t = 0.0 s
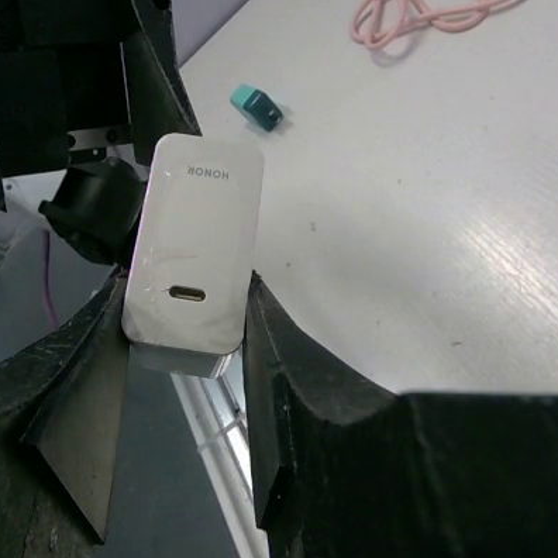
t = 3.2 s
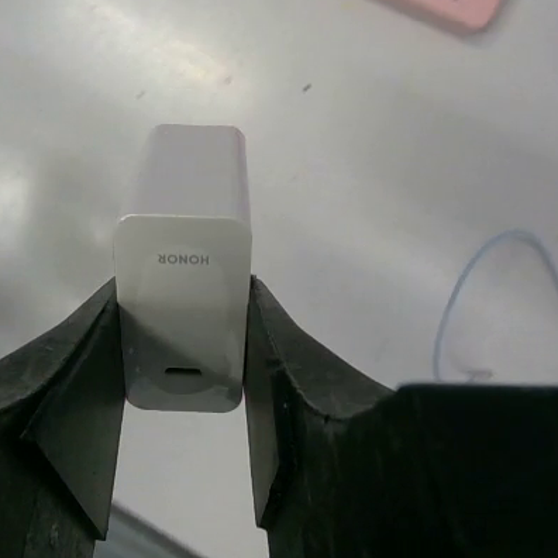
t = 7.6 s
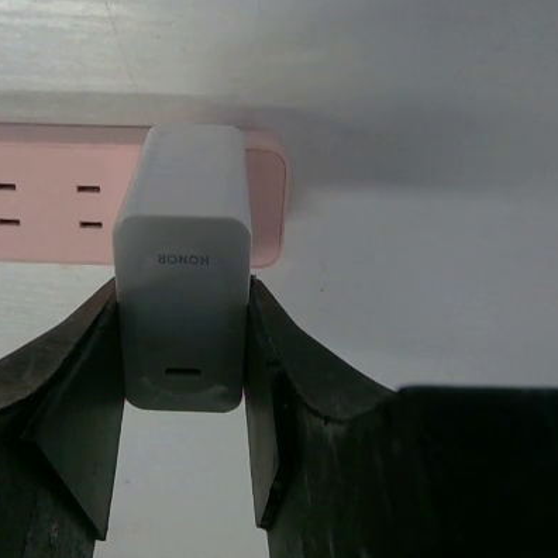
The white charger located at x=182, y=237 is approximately 3 cm in width.
